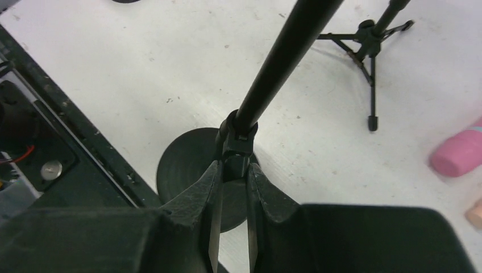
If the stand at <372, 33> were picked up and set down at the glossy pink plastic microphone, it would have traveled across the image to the right.
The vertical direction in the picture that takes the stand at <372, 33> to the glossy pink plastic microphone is down.
